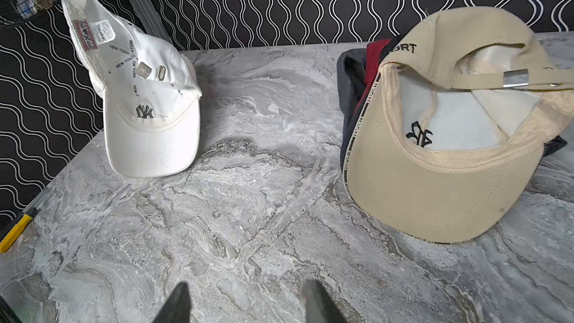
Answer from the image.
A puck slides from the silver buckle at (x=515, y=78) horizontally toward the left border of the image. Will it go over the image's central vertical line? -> Yes
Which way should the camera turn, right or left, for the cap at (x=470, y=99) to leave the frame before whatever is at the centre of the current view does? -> Left
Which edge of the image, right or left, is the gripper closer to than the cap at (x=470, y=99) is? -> Left
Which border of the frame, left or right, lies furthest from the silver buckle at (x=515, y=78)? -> Left
